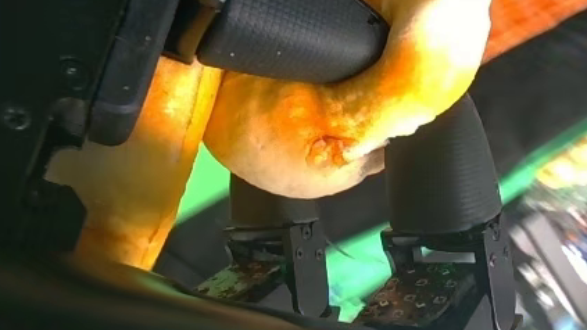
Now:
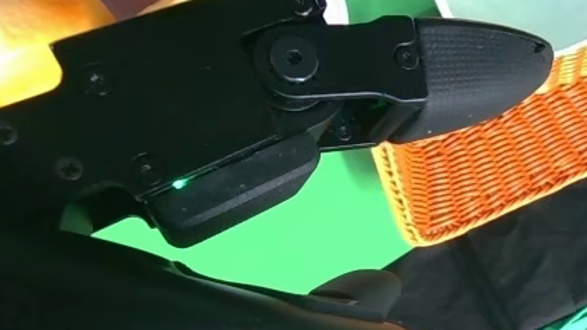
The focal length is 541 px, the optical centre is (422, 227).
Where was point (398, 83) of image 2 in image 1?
moved
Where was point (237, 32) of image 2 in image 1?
moved
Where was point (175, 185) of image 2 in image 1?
moved
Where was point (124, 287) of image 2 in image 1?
on the gripper
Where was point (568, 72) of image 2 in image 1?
out of view
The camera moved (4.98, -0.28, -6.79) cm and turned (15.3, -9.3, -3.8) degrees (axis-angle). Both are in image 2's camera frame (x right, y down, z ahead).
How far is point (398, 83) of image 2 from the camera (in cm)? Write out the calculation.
Match in image 1: it moved, so can't triangulate
Estimated depth: about 8.9 cm
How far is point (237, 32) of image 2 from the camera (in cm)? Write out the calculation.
Match in image 1: it moved, so can't triangulate
Estimated depth: about 7.7 cm
